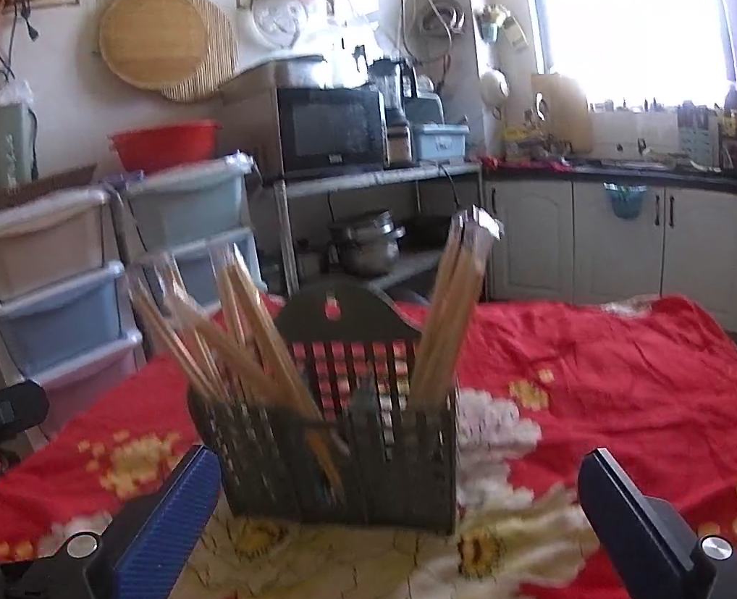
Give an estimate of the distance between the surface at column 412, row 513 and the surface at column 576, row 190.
180 cm

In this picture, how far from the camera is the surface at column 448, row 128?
179 cm

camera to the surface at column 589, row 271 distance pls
180 cm

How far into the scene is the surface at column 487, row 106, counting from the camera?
219 cm

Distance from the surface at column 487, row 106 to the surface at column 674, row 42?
116 cm

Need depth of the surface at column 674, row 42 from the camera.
166 cm

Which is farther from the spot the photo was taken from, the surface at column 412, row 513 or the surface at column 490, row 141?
The surface at column 490, row 141

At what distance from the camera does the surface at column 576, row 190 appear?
173 cm

